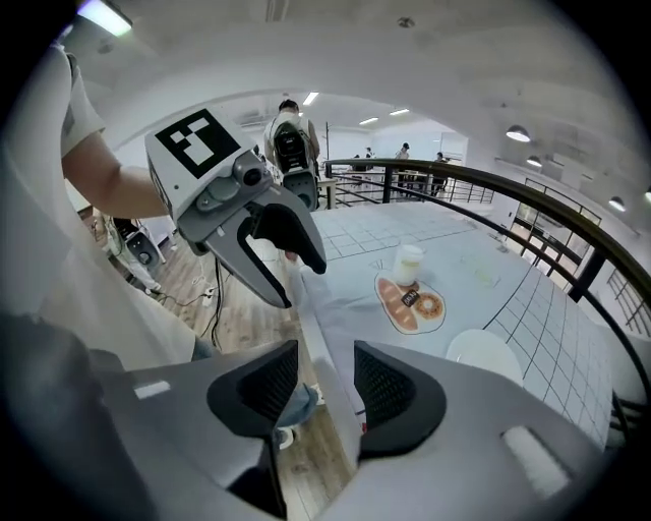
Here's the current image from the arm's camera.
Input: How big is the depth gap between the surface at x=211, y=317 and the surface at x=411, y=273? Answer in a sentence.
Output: The difference in camera distance, the surface at x=211, y=317 minus the surface at x=411, y=273, is 31.0in.
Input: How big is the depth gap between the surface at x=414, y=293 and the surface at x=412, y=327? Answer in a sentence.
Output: The difference in camera distance, the surface at x=414, y=293 minus the surface at x=412, y=327, is 2.2in.
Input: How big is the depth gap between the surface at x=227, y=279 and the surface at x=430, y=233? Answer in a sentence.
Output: The difference in camera distance, the surface at x=227, y=279 minus the surface at x=430, y=233, is 37.8in.
